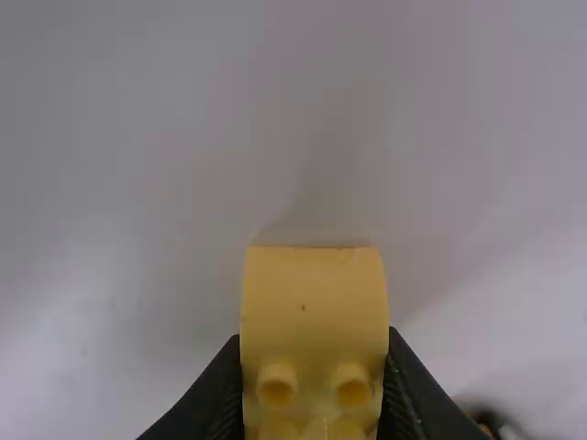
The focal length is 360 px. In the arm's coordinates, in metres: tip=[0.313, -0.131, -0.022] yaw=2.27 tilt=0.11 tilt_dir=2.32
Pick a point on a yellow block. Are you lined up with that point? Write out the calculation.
Yellow block: pixel (314, 298)
Spot straight below the gripper: (303, 353)
Gap right in the picture ~ 0.002 m
Gap up in the picture ~ 0.024 m
Picture right, in the arm's axes = (cos(yaw), sin(yaw)) = (cos(2.27), sin(2.27)) = (-0.644, 0.765)
Picture up, in the arm's axes = (-sin(yaw), cos(yaw)) = (-0.765, -0.644)
Move = gap right * picture right + gap up * picture up = 0.002 * (-0.644, 0.765) + 0.024 * (-0.765, -0.644) = (-0.020, -0.014) m
Goal = tip + move = (0.313, -0.131) + (-0.020, -0.014) = (0.293, -0.145) m
Distance to move = sqrt((-0.020)**2 + (-0.014)**2) = 0.024 m
Lined up (within 0.02 m)? 0.024 >= 0.02, so no
